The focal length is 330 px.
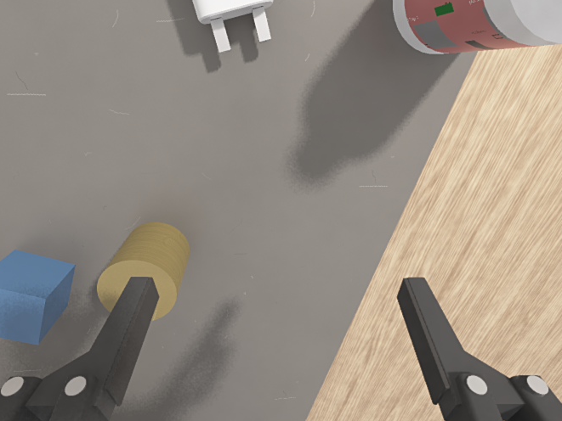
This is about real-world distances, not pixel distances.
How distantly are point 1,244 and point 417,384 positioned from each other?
6.170ft

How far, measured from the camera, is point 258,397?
30.2 centimetres

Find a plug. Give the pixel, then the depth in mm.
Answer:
[232,7], 159 mm

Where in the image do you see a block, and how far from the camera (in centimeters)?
(23, 296), 19.4 centimeters

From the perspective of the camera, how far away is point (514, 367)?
5.455ft

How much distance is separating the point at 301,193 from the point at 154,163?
0.098 metres

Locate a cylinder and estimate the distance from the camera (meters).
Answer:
(147, 258), 0.183 meters

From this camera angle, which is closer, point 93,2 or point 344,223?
point 93,2

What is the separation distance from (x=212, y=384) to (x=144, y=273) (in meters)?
0.161

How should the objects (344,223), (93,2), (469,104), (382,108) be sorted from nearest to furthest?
1. (93,2)
2. (382,108)
3. (344,223)
4. (469,104)

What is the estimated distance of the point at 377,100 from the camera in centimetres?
20.7

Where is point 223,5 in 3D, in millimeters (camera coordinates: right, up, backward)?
(-27, 98, -159)

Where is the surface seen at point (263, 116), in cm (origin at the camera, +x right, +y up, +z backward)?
(-1.0, 5.8, -20.4)

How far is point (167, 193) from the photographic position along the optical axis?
8.56 inches

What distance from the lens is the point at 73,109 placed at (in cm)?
19.2

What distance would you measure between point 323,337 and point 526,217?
1.400 m

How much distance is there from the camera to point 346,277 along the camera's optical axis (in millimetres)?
258

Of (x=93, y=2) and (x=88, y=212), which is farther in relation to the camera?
(x=88, y=212)

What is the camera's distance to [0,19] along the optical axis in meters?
0.173

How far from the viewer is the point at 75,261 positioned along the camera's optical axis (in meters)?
0.230
